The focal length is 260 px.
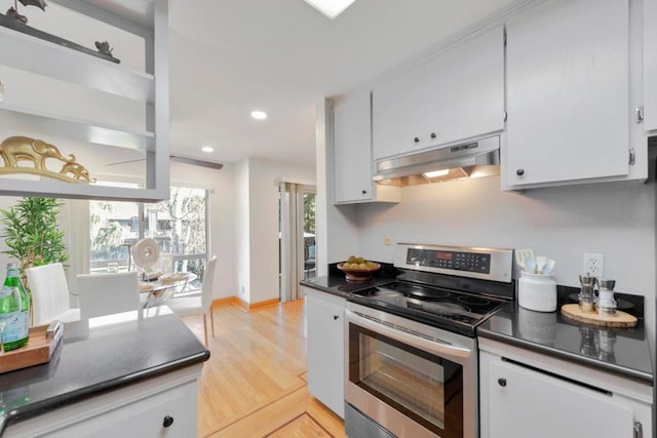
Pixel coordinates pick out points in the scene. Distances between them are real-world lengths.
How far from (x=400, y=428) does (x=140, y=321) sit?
140 cm

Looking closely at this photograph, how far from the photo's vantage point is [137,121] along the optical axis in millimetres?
2619

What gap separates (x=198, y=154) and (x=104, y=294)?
2.36 meters

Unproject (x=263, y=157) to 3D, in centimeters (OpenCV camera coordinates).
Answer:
(-103, -97, 416)

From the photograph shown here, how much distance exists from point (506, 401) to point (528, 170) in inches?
40.1

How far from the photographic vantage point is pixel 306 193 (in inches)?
189

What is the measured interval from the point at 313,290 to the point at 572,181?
1574mm

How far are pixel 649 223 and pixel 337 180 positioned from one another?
1732 millimetres

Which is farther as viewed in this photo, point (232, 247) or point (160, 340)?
point (232, 247)

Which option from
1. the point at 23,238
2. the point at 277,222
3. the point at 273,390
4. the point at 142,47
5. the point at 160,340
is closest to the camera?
the point at 160,340

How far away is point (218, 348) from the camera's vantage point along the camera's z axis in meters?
2.88

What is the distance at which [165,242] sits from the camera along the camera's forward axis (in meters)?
4.05

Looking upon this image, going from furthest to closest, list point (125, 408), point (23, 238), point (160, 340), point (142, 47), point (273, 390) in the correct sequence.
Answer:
point (23, 238)
point (273, 390)
point (142, 47)
point (160, 340)
point (125, 408)

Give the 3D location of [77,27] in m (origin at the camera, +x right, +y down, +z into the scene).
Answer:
(-1.33, -1.01, 1.40)

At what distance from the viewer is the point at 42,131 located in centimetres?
105

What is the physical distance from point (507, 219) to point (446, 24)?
1.15 metres

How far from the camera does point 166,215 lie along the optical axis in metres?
4.07

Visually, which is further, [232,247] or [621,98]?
[232,247]

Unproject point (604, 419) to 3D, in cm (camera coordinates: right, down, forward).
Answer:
(90, 65, 86)

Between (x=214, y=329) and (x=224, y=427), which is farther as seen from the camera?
(x=214, y=329)

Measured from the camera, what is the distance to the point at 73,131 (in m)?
1.08

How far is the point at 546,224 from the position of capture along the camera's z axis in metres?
1.46

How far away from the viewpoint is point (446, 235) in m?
1.88
